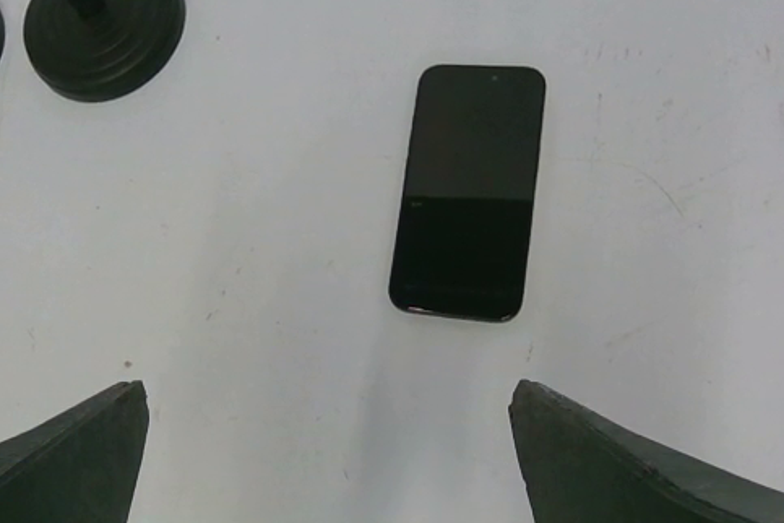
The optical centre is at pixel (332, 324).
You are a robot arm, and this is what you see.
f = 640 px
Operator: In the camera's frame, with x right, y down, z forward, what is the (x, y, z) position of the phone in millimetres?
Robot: (77, -83, 351)
